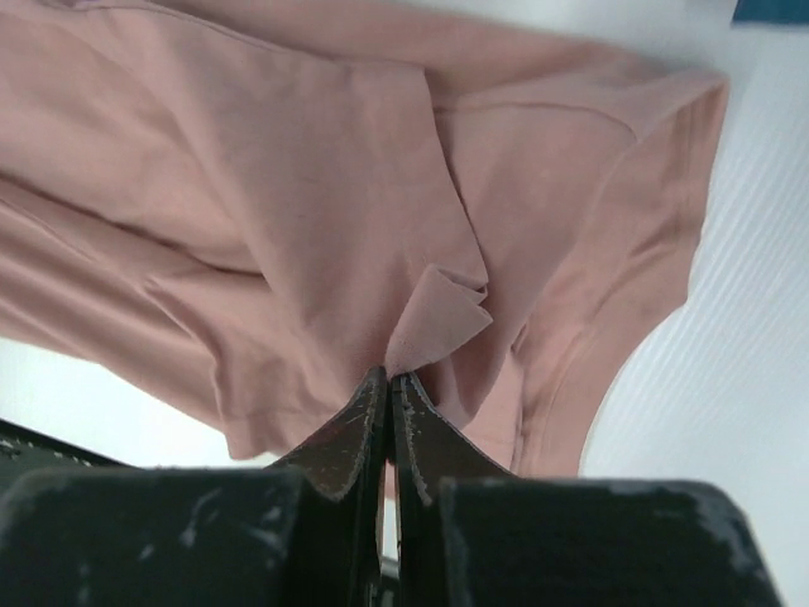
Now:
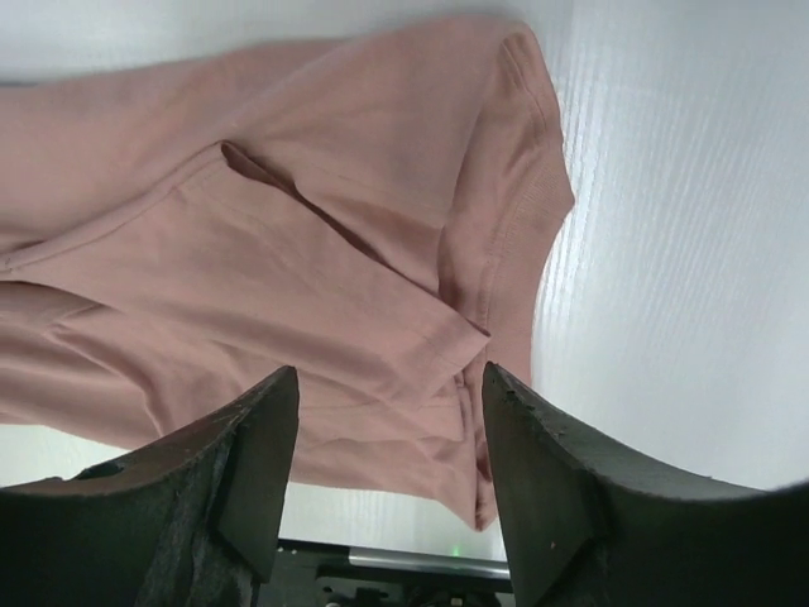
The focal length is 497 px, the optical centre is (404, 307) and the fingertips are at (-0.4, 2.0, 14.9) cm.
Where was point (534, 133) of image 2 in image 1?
[674, 228]
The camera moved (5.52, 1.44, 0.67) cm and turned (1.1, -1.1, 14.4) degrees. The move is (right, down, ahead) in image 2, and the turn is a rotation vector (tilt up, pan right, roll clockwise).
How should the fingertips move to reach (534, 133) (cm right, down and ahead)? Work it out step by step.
Match in image 1: (674, 228)
Lens distortion: small
With the camera's turn undone = (674, 228) rotated by (-1.1, 1.1, -14.4) degrees = (658, 171)
Shift in x = 658 - 534 = 124 px
Pixels from centre = 658 - 404 = 254 px
Depth = (focal length * move right - pixels from centre * move ahead) / shift = (497 * 5.52 - 254 * 0.67) / 124 = (2743.44 - 170.18) / 124 = 2573.26 / 124 = 20.8 cm
Right of the camera = (x - centre x) * depth / focal length = (534 - 404) * 20.8 / 497 = 5.4 cm
Down from the camera = (y - centre y) * depth / focal length = (133 - 307) * 20.8 / 497 = -7.3 cm
From the fingertips = (right, down, depth) - fingertips = (5.4, -7.3, 20.8) - (-0.4, 2.0, 14.9) = (5.8, -9.3, 5.9) cm
If I closed now, would that point be between the fingertips? no
